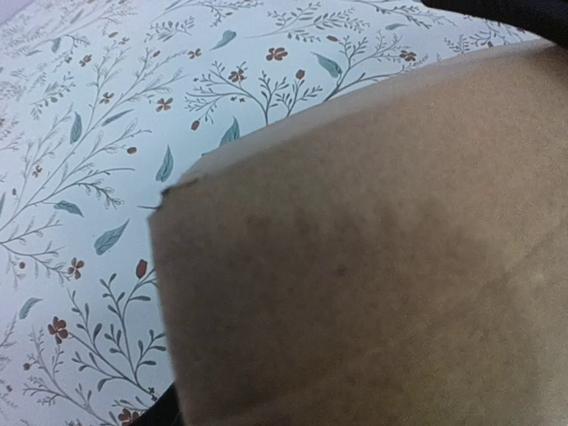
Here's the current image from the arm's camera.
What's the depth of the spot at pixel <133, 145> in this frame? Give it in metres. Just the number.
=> 0.195
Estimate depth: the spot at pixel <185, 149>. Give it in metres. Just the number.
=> 0.190
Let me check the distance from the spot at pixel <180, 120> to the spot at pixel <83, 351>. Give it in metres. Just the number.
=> 0.170
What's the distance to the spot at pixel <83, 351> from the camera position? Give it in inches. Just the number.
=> 5.9
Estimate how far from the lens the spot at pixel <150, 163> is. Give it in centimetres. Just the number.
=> 18.9
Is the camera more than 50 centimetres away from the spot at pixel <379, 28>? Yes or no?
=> no
